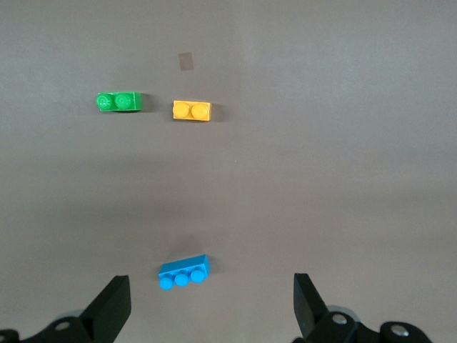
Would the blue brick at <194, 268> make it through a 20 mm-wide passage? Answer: no
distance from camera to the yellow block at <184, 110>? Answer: ~468 mm
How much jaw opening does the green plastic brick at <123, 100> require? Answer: ~30 mm
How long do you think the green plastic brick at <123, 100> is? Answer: ~73 mm
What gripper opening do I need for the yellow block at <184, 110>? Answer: ~32 mm
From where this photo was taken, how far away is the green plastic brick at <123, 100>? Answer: ~455 mm
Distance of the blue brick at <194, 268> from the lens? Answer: ~546 mm
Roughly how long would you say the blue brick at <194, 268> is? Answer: ~101 mm
